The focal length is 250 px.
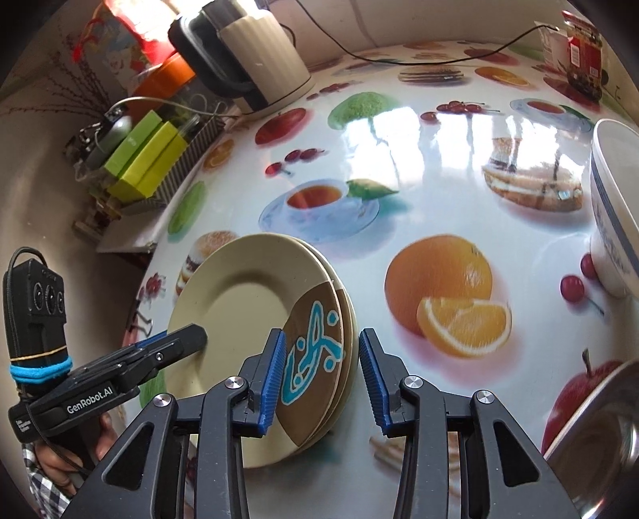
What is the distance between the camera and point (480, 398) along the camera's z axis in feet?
0.20

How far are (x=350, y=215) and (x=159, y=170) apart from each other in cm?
41.4

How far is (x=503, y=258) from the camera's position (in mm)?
115

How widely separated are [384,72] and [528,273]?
34.2cm

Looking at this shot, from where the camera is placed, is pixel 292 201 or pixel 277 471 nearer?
pixel 277 471

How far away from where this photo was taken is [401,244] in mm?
149

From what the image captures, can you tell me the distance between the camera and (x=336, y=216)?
182 millimetres

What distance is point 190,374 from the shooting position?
0.487 feet

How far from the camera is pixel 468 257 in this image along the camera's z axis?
12.6 cm

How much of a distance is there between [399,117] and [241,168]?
0.660ft

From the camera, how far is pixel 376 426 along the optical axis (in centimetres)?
11.0

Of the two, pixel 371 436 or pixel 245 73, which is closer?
pixel 371 436

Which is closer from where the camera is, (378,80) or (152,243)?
(378,80)

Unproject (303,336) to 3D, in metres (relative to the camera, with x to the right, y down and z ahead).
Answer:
(-0.007, 0.032, 0.117)

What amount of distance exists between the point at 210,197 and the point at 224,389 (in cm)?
28.0

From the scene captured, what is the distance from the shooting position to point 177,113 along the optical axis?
41.7cm

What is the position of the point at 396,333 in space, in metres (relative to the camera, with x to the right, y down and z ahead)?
(0.043, 0.035, 0.128)
